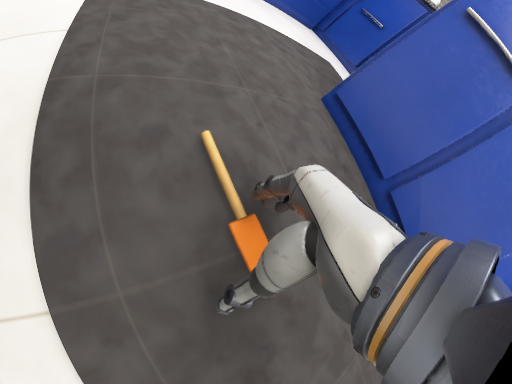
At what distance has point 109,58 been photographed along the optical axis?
199 mm

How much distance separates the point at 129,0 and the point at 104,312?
570 mm

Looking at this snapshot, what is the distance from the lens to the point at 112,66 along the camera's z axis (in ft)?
0.65

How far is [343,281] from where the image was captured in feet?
0.22

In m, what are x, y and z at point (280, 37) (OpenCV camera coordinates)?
(0.094, -0.593, 0.651)

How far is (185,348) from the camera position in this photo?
13.9cm

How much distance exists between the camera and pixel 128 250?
149 millimetres

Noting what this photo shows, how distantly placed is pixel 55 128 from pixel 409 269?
0.914 ft

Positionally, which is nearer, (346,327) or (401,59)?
(346,327)

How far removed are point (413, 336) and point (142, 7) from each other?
57.7cm

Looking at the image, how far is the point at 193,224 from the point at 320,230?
0.14 m

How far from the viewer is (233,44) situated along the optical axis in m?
0.40

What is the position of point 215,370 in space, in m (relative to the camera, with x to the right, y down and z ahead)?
(-0.037, 0.165, 0.142)

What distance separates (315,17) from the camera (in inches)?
48.16

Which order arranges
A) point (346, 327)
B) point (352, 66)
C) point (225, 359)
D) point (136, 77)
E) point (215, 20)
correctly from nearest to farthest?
point (225, 359)
point (136, 77)
point (346, 327)
point (215, 20)
point (352, 66)

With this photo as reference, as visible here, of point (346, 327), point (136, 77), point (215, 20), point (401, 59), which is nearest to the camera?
point (136, 77)

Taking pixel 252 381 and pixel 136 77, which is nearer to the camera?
pixel 252 381

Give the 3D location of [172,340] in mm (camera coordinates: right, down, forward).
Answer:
(-71, 126, 137)

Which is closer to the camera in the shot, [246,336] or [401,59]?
[246,336]

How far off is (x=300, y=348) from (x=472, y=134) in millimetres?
528

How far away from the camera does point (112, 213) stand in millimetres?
152

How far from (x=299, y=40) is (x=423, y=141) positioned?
831 mm

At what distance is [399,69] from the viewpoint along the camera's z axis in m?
0.36
